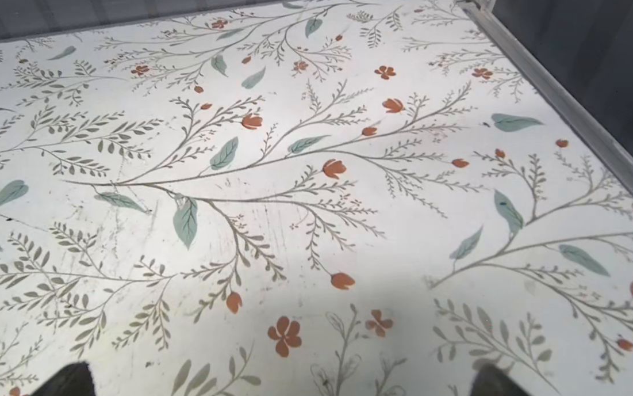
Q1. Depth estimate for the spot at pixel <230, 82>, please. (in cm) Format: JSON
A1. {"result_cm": 31.3}

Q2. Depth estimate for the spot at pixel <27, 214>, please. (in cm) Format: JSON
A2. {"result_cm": 23.2}

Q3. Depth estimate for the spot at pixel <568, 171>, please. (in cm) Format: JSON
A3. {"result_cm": 25.4}

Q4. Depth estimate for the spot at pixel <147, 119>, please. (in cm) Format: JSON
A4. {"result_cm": 28.6}

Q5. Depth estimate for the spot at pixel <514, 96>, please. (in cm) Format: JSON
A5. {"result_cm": 29.8}

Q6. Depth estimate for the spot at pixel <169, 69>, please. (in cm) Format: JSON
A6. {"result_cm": 32.4}

